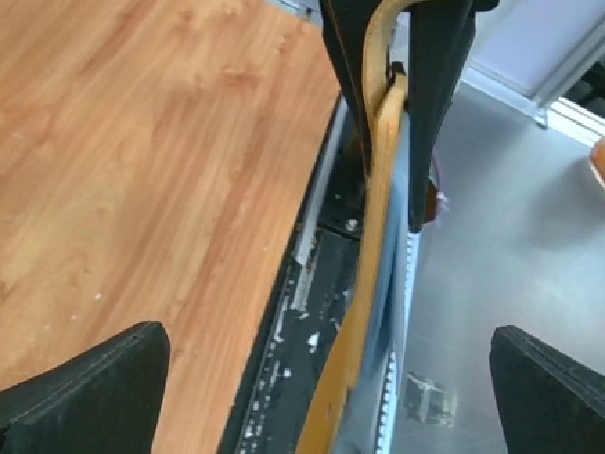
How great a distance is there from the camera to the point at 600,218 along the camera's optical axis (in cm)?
82.1

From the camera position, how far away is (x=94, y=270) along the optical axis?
515 millimetres

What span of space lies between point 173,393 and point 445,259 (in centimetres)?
33.9

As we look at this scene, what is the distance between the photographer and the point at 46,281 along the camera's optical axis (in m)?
0.495

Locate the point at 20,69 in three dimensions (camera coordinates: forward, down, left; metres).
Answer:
(0.600, -0.153, 0.275)

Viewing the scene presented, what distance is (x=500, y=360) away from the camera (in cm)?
13.6

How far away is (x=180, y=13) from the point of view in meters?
0.729

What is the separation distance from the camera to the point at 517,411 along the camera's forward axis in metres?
0.122

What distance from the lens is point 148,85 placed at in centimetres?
64.9

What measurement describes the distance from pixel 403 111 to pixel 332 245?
0.470 m

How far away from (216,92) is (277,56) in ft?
0.373

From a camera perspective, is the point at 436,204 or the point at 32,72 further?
the point at 436,204

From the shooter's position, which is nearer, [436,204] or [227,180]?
[227,180]

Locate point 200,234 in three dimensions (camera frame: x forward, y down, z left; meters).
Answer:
(0.572, 0.008, 0.096)

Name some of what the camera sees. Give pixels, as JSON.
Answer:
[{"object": "holder", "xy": [370, 237]}]

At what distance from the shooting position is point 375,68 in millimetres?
152

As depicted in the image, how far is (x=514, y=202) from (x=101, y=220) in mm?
509

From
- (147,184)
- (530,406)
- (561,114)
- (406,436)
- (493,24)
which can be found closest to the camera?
(530,406)
